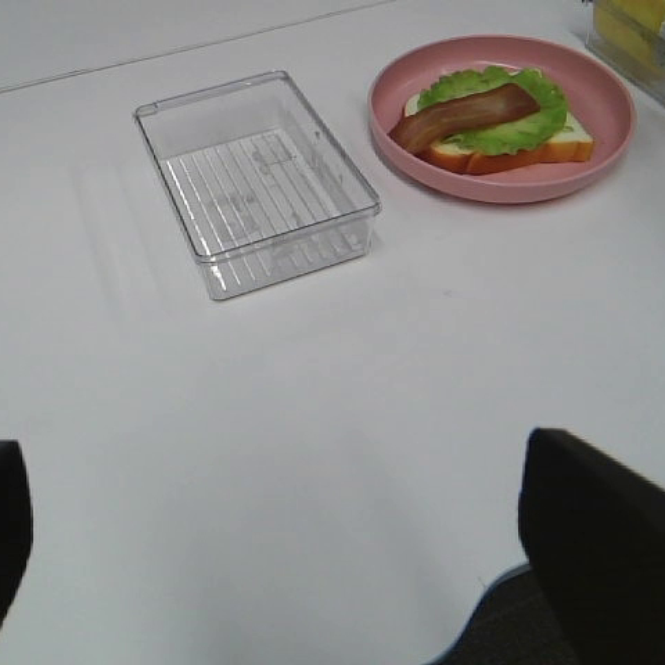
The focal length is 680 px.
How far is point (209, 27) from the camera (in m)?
0.727
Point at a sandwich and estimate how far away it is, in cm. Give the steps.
Location: (491, 121)
Opposite edges: (389, 132), (568, 109)
Apparent span = √((568 - 389)² + (132 - 109)²) = 180 px
Physical span ≈ 14.0 cm
Distance from the camera = focal length × physical span / apparent span = 680 × 14.0 / 180 = 52.9 cm
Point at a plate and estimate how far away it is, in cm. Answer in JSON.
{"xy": [599, 97], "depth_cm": 57.4}
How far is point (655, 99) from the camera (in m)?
0.602
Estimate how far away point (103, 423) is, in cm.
41.5
